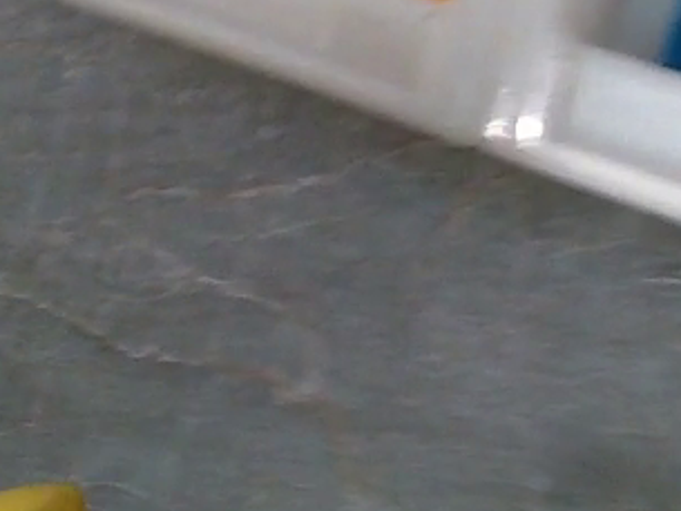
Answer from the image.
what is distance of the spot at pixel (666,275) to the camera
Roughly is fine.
0.20 meters
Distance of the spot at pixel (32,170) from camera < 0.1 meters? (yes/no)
no
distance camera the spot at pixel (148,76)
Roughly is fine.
0.25 meters
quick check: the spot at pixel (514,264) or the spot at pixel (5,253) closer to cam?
the spot at pixel (514,264)
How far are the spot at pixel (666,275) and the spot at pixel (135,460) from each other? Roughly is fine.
0.13 meters
